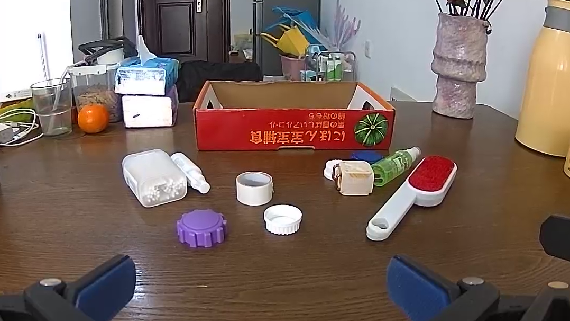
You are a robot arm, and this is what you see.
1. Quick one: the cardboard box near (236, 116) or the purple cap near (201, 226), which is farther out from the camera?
The cardboard box.
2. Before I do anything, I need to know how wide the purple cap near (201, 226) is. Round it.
2 inches.
